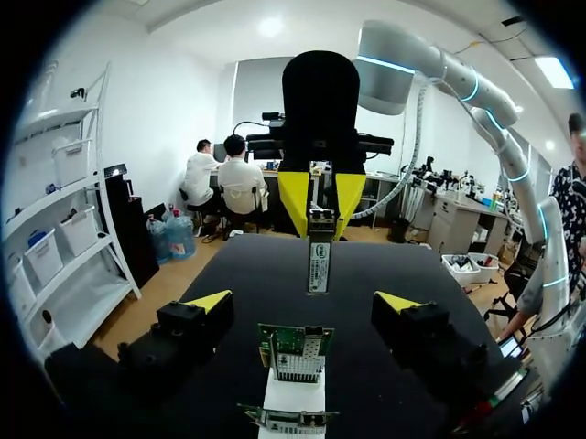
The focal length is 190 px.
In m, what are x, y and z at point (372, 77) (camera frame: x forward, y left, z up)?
(0.206, -0.102, 0.213)

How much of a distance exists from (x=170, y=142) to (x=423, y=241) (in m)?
3.538

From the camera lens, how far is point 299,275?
447 millimetres

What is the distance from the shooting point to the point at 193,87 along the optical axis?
1918mm

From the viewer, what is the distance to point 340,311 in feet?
1.130

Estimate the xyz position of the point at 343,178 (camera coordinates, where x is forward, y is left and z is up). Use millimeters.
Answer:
(165, -37, 40)

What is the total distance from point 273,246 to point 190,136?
2568mm

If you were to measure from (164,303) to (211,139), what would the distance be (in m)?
2.574

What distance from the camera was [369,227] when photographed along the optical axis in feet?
8.728

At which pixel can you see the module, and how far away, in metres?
(319, 261), 0.142 metres

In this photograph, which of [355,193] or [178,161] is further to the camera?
[178,161]

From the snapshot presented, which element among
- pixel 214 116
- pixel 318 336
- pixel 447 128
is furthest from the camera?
pixel 214 116

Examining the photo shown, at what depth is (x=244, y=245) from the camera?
1.839 feet

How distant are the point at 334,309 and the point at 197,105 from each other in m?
3.074

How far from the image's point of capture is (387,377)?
0.203 metres

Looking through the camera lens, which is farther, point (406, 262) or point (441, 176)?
point (441, 176)

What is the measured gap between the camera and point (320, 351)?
6.04 inches

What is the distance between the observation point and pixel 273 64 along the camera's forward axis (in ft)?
7.270
